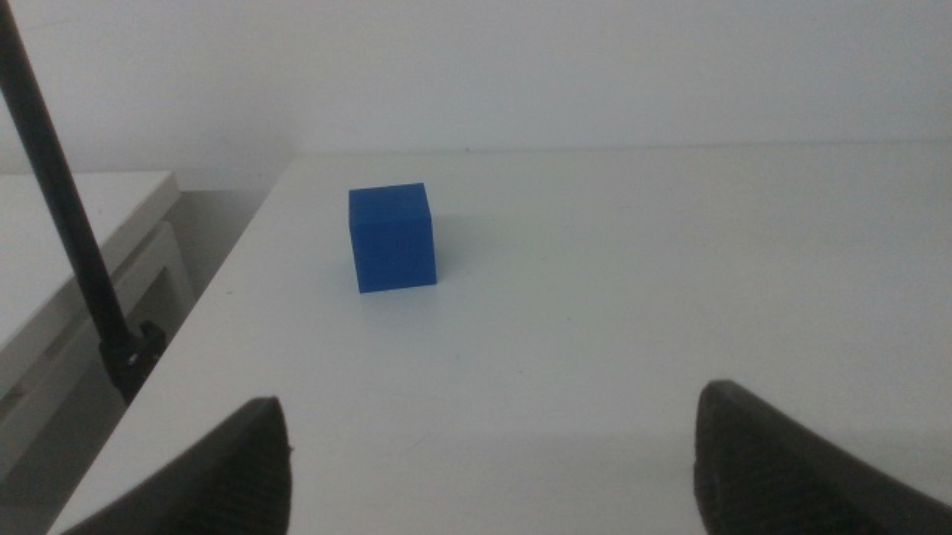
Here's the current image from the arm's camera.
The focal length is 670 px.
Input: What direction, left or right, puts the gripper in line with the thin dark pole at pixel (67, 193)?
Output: left
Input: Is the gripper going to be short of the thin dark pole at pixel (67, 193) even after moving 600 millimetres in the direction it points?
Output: no
